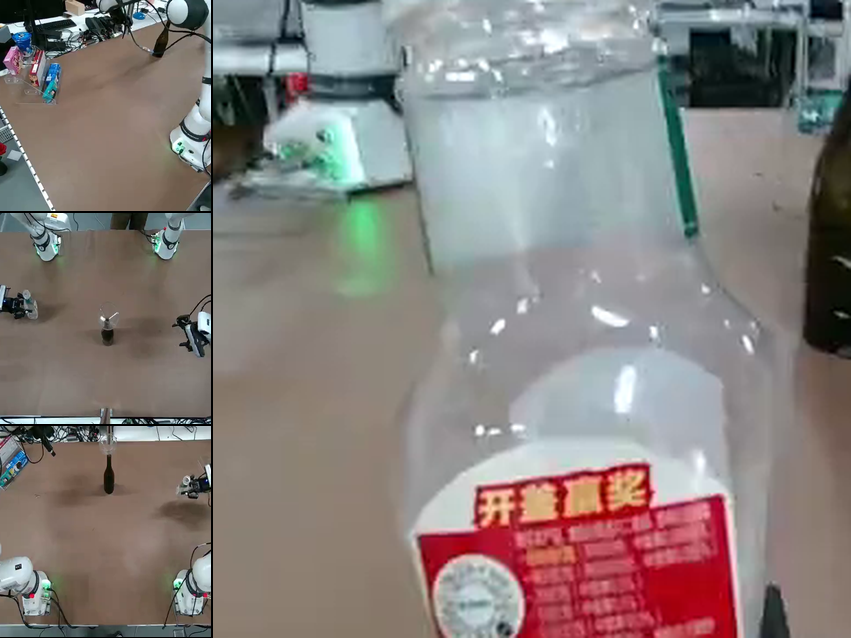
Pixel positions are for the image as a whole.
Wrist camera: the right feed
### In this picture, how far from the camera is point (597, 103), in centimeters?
About 11.5 cm

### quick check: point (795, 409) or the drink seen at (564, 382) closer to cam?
The drink seen at (564, 382)

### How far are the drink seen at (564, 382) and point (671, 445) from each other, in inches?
About 0.7 in

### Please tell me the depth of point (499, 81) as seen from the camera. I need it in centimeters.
About 11.5 cm

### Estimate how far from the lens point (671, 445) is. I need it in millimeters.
About 106 mm

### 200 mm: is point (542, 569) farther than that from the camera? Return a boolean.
False

